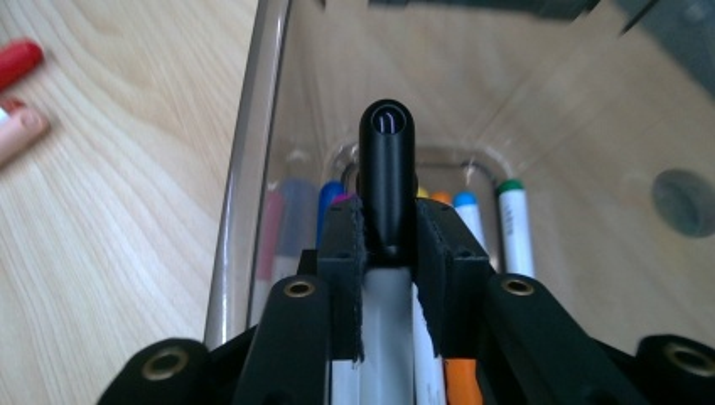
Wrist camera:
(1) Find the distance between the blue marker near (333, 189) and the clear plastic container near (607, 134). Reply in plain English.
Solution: roughly 0.204 metres
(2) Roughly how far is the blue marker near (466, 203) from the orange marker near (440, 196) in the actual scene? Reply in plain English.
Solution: Approximately 0.021 metres.
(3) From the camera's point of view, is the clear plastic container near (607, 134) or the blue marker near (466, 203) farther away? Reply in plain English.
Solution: The clear plastic container is the more distant one.
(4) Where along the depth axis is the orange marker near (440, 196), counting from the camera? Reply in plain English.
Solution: The depth is 0.232 metres.
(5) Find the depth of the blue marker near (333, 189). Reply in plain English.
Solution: 0.218 metres.
